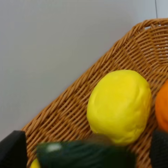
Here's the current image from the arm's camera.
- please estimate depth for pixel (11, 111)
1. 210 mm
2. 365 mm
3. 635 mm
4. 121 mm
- 1
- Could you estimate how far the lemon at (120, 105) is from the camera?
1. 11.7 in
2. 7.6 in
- 2
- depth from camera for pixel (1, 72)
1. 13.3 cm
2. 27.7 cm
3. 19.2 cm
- 3
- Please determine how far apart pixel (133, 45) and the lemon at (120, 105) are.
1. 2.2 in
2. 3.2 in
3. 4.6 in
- 3
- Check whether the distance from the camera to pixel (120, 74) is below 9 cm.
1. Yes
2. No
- 2
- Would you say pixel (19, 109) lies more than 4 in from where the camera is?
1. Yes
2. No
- 1
